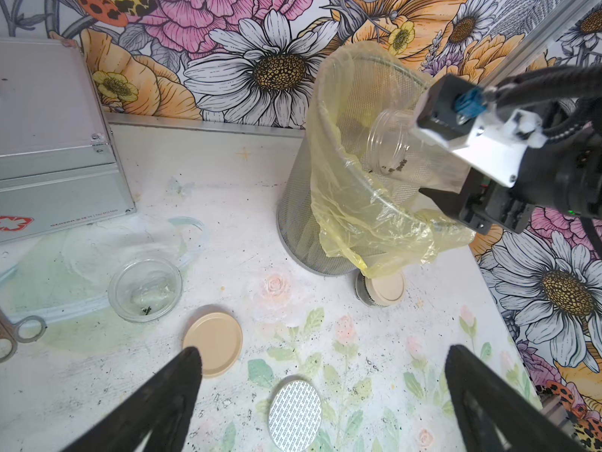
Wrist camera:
Considering the silver-white dotted lid at (x=296, y=411) and the yellow plastic bag at (x=371, y=231), the one nearest the gripper tips turns out to be the yellow plastic bag.
Along the camera's viewing axis, the tan disc lid at (x=213, y=333) is 36.8 centimetres out.
The side-to-side move that centers the gripper on the tan disc lid at (x=213, y=333) is 16.6 centimetres left.
